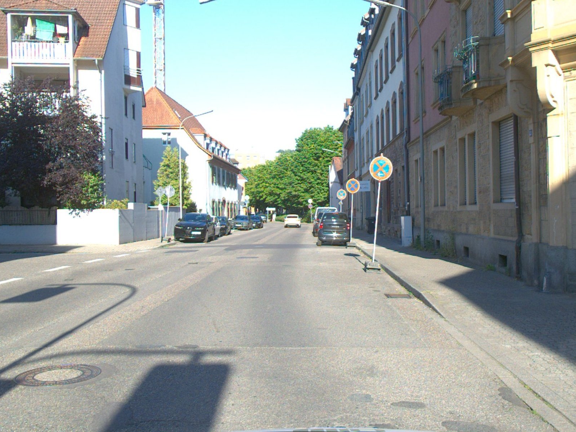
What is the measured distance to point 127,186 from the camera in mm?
38451

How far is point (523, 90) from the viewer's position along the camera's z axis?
10.8 meters

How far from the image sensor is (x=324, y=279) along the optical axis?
554 inches

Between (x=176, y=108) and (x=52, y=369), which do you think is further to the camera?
(x=176, y=108)

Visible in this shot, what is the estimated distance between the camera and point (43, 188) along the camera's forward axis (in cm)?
2787

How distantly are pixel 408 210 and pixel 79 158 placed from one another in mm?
16231

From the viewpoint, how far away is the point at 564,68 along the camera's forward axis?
32.0 feet

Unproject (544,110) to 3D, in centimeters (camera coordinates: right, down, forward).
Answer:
(460, -180, 1027)

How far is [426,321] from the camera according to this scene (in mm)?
8837

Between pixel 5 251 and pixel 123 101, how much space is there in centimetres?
1447

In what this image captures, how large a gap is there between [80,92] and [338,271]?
2235 cm

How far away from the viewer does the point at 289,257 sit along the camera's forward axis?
2004 centimetres

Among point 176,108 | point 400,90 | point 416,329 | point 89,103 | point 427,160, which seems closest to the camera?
point 416,329

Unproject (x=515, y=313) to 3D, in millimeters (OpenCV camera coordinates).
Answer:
(3492, 1434, 8819)

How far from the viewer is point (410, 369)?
634 centimetres

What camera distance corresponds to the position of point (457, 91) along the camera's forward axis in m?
14.9

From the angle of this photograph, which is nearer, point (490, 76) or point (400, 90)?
point (490, 76)

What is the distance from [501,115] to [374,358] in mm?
8082

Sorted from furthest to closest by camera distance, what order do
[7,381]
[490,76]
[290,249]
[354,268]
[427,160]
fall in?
1. [290,249]
2. [427,160]
3. [354,268]
4. [490,76]
5. [7,381]

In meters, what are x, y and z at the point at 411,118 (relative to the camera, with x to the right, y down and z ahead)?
(5.25, -3.93, 24.55)

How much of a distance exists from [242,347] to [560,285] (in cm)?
588

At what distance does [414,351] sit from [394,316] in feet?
7.57

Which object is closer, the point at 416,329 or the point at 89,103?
the point at 416,329
